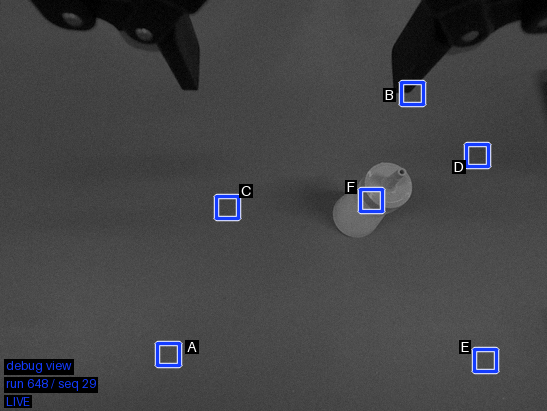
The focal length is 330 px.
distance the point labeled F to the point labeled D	30.7 centimeters
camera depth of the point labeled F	36.6 centimeters
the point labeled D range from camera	54.9 centimeters
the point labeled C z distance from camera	51.7 centimeters
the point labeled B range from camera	57.8 centimeters
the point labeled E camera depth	46.6 centimeters
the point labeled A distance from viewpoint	46.1 centimeters
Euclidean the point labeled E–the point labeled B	43.7 centimeters
